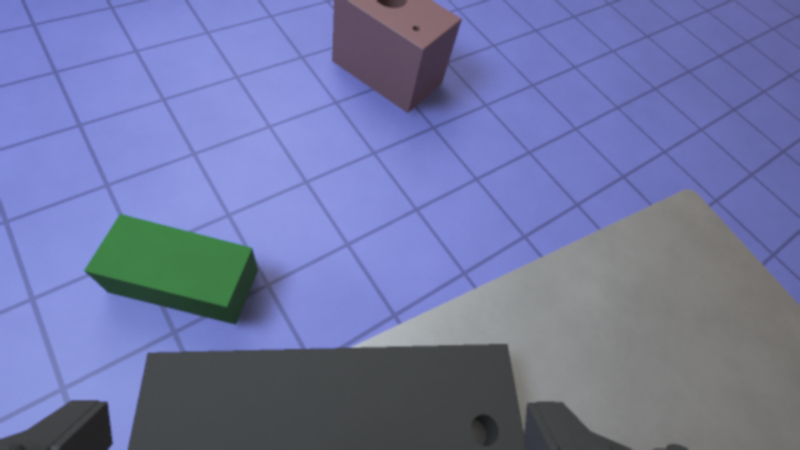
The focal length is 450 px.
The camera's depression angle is 59 degrees.
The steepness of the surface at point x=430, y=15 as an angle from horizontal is 0 degrees.
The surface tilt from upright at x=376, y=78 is 0 degrees.
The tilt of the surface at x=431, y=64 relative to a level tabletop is 90 degrees.
